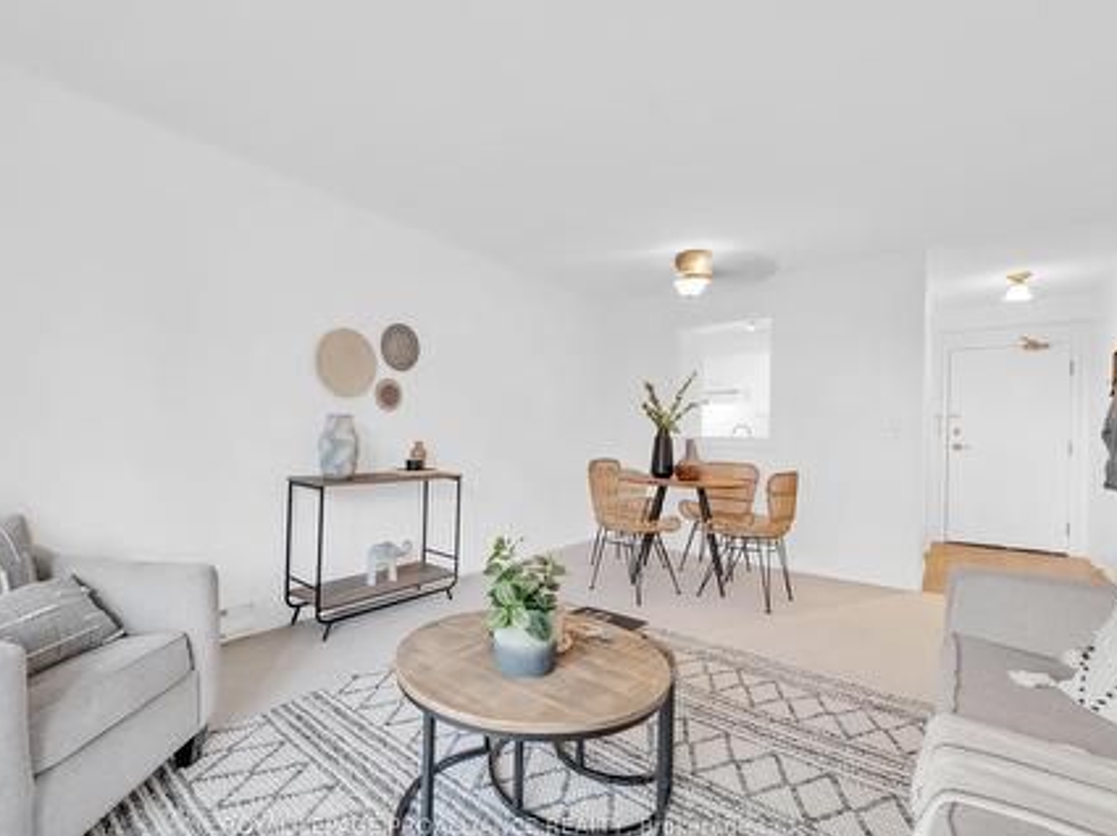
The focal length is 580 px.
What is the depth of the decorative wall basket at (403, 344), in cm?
356.6
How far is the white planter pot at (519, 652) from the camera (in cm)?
142.3
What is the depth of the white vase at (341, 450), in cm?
299.4
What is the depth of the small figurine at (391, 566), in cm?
319.3
